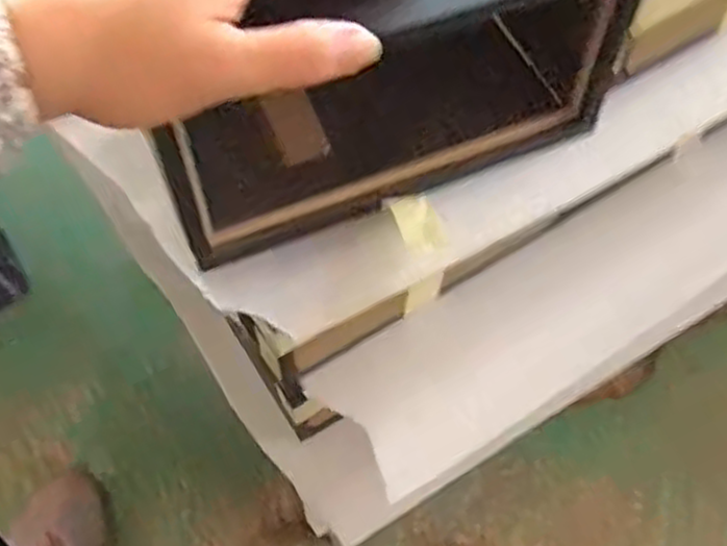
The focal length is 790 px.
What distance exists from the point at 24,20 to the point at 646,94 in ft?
1.031

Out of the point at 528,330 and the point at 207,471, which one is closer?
the point at 528,330

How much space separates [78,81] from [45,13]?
0.022 metres

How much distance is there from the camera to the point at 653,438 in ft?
2.810

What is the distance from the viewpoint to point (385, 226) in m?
0.369

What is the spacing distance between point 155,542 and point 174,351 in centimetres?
19.6

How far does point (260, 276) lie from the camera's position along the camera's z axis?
14.40 inches

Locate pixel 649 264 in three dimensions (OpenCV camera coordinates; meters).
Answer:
(0.179, -0.005, 0.500)

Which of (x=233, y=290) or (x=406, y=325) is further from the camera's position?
(x=406, y=325)

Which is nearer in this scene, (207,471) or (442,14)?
(442,14)

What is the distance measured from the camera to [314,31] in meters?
0.265

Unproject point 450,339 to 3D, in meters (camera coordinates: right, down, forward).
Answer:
(0.052, 0.040, 0.475)

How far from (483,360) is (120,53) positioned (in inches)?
11.38

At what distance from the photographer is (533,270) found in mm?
501

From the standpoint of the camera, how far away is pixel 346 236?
1.220ft

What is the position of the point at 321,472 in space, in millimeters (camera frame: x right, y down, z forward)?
(-31, 140, 551)

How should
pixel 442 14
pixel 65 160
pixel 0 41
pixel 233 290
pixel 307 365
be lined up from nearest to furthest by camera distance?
pixel 0 41, pixel 442 14, pixel 233 290, pixel 307 365, pixel 65 160

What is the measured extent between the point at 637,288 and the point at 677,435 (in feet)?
1.440

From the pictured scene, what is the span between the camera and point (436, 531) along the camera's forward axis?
0.776 metres

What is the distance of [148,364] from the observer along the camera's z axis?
0.842 m

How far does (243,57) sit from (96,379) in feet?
2.116

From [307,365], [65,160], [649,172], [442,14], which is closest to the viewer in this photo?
[442,14]

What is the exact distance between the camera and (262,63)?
0.854 ft
